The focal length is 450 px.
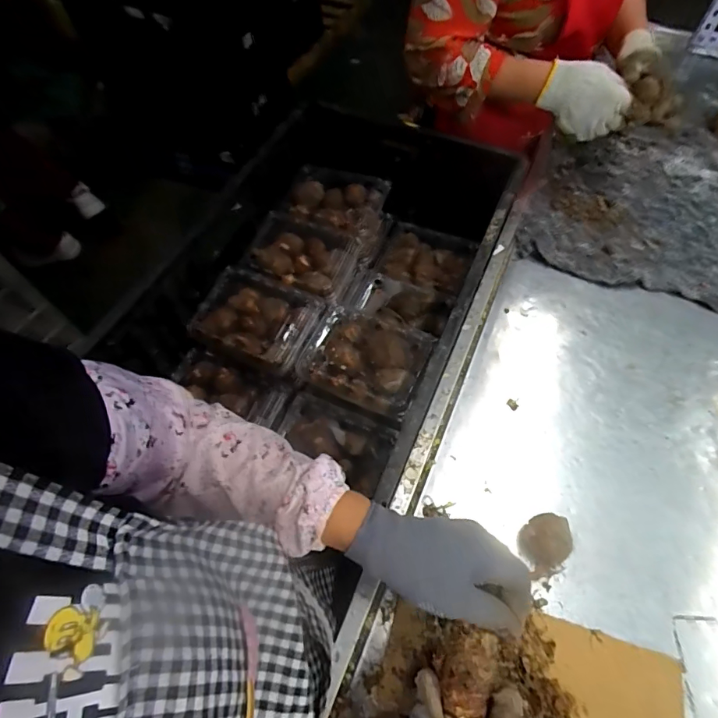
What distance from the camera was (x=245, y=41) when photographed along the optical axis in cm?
167.4

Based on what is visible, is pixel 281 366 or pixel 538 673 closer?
pixel 538 673

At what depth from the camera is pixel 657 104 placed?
2.031ft

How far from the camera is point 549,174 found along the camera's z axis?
0.743 meters

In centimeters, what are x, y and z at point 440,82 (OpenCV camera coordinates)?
(11.8, -39.6, 64.8)

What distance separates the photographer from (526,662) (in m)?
0.427

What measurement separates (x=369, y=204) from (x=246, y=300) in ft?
0.850

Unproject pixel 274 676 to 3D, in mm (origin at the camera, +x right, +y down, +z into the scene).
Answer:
(-53, 198, 284)

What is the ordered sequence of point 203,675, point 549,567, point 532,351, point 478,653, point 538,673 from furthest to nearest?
point 532,351, point 549,567, point 538,673, point 478,653, point 203,675

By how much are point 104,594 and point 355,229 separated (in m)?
0.629

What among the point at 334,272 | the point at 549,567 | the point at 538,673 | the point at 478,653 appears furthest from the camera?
the point at 334,272

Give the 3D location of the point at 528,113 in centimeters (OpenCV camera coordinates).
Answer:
(27.5, -39.6, 72.7)

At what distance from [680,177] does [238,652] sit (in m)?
0.914

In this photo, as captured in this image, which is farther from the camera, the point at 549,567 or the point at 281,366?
the point at 281,366

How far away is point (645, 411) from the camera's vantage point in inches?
21.86

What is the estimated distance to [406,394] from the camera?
1.894ft

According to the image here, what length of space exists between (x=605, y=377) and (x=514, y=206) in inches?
11.74

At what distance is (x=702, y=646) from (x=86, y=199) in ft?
7.182

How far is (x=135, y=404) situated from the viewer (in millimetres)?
304

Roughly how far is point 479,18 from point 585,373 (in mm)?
501

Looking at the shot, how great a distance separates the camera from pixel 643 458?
0.525 m

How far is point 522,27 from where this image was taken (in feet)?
2.070

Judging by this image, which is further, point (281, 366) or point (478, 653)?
point (281, 366)
